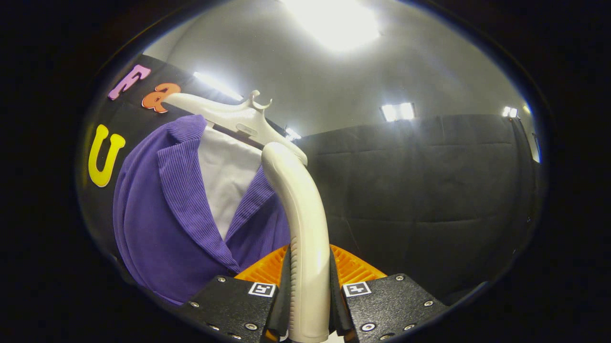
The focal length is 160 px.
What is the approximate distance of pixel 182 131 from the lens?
0.164 metres

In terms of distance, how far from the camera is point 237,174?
0.249 m

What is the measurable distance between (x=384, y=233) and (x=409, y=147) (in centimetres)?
46.4

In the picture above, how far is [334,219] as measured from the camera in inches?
28.09

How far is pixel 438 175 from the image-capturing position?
0.481 m

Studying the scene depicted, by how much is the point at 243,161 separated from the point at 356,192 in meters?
0.569

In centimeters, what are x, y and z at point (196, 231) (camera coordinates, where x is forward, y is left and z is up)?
(15.0, 14.5, -8.0)

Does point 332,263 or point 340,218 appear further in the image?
point 340,218

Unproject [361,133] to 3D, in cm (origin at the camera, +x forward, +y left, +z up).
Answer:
(83.8, -29.9, 29.3)

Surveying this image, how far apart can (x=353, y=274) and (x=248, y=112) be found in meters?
0.369

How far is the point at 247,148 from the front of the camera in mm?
271

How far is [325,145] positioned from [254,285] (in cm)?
97.7

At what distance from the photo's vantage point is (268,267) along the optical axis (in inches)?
3.63

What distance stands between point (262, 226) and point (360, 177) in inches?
23.08

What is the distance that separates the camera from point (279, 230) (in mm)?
282

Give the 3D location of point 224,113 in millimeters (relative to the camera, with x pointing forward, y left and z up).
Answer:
(259, 174, 150)

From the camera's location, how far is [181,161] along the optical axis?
6.15 inches

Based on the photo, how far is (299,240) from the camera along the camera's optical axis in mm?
110

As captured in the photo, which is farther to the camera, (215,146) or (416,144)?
(416,144)

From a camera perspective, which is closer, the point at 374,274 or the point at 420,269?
the point at 374,274

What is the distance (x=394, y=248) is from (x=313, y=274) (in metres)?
0.577

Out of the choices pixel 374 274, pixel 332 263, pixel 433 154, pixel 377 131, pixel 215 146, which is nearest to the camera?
pixel 374 274

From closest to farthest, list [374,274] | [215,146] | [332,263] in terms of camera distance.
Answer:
[374,274]
[332,263]
[215,146]
